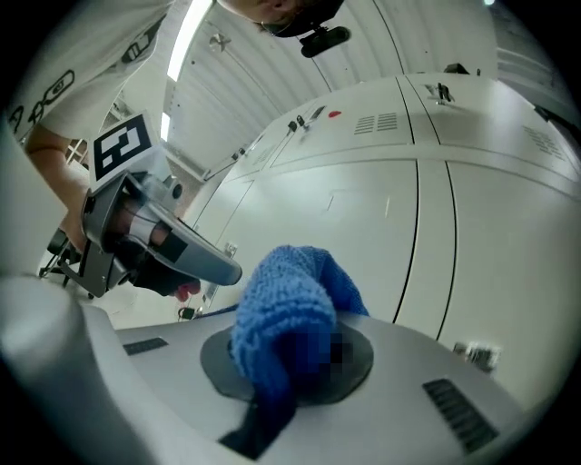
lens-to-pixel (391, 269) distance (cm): 8.4
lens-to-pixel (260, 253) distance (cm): 17.0
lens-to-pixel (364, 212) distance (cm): 11.6
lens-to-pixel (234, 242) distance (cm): 21.9
